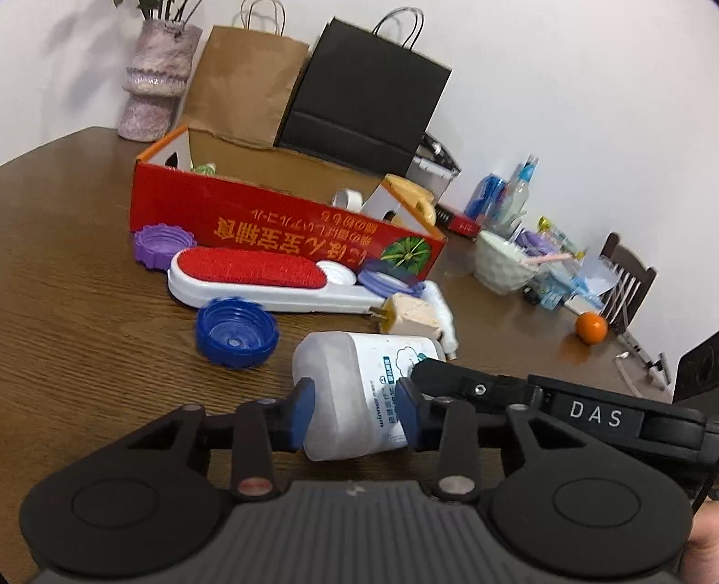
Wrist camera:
Depth reading at the white lint brush at pixel x=262, y=280? No need to be exact. Answer: 10 inches.
What's the distance from my viewpoint to the cream plug adapter at pixel x=412, y=317? No need to be exact. Answer: Roughly 11 inches from the viewpoint.
Depth estimate for the white plastic bottle at pixel x=359, y=386, please. No need to be exact. Answer: Depth: 6 inches.
Which is further into the scene, the brown paper bag at pixel x=248, y=82 or the blue screw cap at pixel x=237, y=333? Answer: The brown paper bag, it's more distant.
What distance separates the spot at pixel x=83, y=263 from the camera? No need to be exact. Answer: I'd estimate 8 inches.
